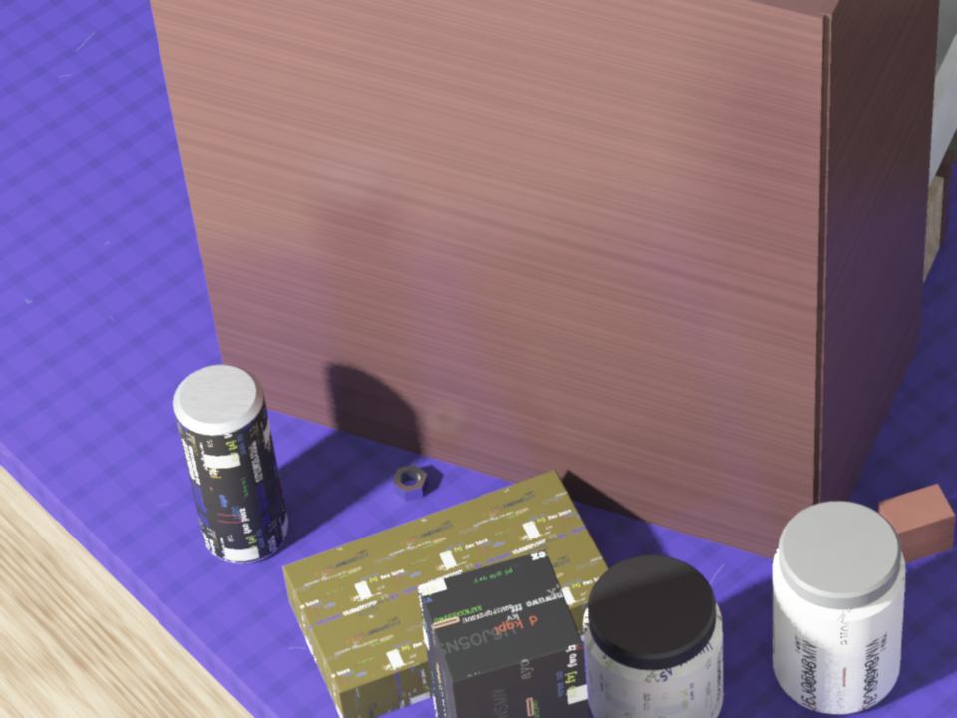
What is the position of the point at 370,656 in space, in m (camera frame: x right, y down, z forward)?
(-0.063, 0.173, 1.820)

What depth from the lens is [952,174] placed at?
2089 mm

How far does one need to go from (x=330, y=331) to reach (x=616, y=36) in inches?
14.55

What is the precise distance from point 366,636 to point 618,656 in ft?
0.54

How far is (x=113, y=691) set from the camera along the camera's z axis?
274.6 centimetres

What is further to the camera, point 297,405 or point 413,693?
point 297,405

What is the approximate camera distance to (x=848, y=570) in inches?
68.45

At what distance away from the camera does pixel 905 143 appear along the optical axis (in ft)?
5.87

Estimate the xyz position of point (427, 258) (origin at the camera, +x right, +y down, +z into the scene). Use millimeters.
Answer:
(-30, -58, 1812)

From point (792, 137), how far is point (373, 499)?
45.1 centimetres

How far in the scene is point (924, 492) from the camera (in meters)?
1.88

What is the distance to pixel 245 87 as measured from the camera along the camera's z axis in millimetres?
1764

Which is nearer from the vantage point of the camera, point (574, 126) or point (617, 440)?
point (574, 126)

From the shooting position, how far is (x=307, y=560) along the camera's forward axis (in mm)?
1869

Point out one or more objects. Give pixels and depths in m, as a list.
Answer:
- nut [410,476]: 1.948 m
- jar [653,641]: 1.744 m

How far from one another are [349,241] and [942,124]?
1.266 ft

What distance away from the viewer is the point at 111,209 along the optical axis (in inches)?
83.51

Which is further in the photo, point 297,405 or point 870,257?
point 297,405
